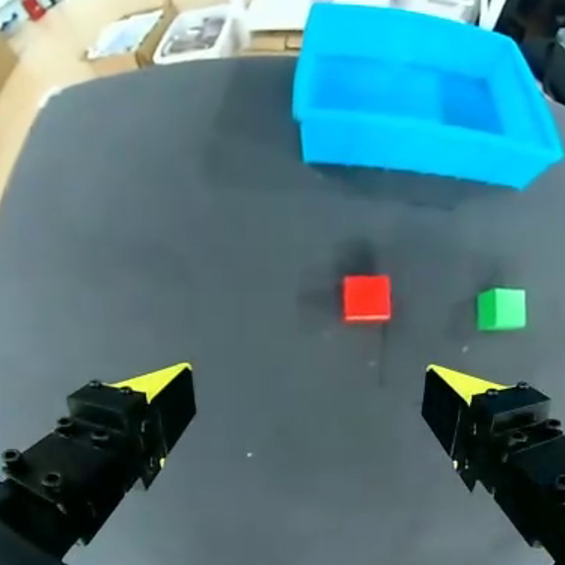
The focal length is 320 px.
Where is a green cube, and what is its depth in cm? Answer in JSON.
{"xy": [502, 309], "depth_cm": 20.6}
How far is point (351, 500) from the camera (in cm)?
19.4
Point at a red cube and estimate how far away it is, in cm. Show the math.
Pixel: (365, 297)
Edges: (342, 299), (390, 299)
Size in pixels = 390 − 342 = 48 px
Actual size ≈ 3.3 cm
Depth = focal length × actual size / size in pixels = 320 × 3.3 / 48 = 22.0 cm
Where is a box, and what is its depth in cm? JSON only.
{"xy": [425, 94], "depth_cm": 29.5}
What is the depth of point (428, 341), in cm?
22.8
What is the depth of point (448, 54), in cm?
28.3
